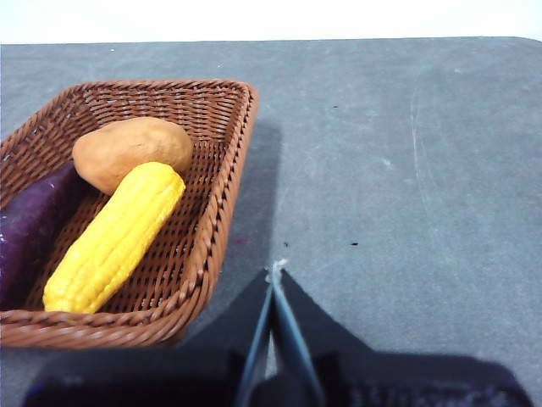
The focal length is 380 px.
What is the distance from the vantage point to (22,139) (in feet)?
1.020

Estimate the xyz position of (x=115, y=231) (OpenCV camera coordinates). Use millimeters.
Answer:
(-99, 18, 234)

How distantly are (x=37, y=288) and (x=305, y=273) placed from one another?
0.173 m

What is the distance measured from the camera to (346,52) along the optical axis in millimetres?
632

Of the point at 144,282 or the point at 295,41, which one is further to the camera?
the point at 295,41

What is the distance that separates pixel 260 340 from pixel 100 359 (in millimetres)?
44

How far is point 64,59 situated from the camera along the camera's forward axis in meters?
0.628

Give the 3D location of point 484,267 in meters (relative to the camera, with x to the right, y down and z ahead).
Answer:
(0.146, 0.046, 0.272)

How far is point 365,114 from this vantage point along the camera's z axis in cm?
45.9

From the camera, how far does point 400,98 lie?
0.488 m

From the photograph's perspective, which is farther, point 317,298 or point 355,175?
point 355,175

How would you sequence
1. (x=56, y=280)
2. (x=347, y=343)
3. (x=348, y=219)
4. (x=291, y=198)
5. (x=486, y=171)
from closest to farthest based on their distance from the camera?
(x=347, y=343), (x=56, y=280), (x=348, y=219), (x=291, y=198), (x=486, y=171)

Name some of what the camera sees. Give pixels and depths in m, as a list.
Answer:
- potato (132, 150): 0.287 m
- corn (116, 236): 0.232 m

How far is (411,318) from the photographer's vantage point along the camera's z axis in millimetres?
242

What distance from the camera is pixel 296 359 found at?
85 mm

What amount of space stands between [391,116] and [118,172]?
31.2cm

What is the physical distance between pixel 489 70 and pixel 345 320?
0.482m

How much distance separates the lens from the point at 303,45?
2.185ft
